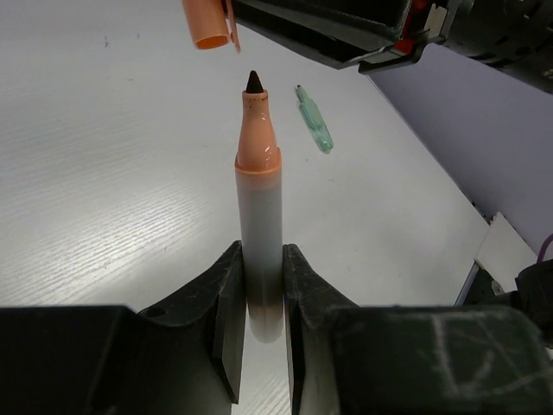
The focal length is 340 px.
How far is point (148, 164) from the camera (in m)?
0.324
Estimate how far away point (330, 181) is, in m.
0.452
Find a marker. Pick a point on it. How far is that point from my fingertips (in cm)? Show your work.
Where the fingertips would meet: at (265, 249), depth ≈ 14.9 cm
Marker: at (257, 164), depth ≈ 9.7 cm
Ahead = object depth − fingertip depth = 9.7 − 14.9 = -5.2 cm
Right of the fingertips ≈ 0.0 cm
Down from the fingertips ≈ -3.0 cm
Distance = √(ahead² + right² + down²) = √((-5.2)² + 0.0² + (-3.0)²) = 6.0 cm
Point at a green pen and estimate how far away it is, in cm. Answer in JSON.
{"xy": [309, 111], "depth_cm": 48.6}
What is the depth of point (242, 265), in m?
0.112
